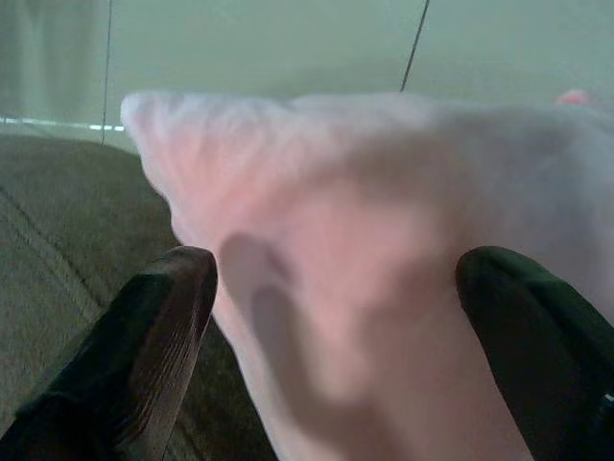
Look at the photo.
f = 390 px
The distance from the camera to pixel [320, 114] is 0.126m.
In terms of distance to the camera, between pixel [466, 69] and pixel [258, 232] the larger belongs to pixel [466, 69].
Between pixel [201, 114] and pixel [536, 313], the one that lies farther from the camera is pixel [201, 114].
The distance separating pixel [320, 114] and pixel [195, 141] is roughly 0.045m.
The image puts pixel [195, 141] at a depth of 0.136m.
